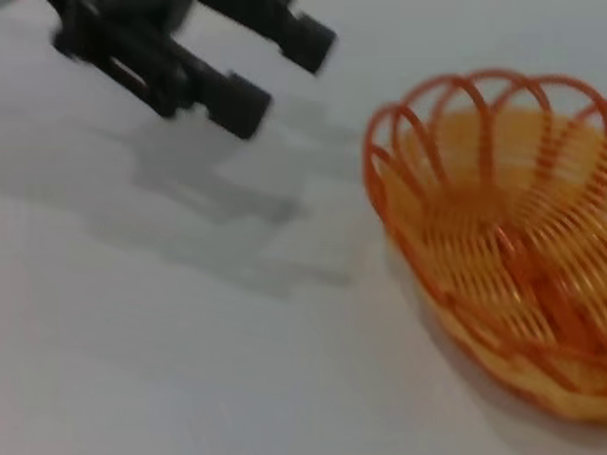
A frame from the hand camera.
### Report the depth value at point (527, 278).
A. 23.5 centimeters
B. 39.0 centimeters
B.

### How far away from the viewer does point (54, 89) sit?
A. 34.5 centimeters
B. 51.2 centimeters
B.

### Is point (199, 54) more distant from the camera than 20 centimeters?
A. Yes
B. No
A.

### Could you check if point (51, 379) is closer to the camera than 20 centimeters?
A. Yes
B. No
B.

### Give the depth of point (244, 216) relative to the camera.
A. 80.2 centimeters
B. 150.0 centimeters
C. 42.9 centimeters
C.

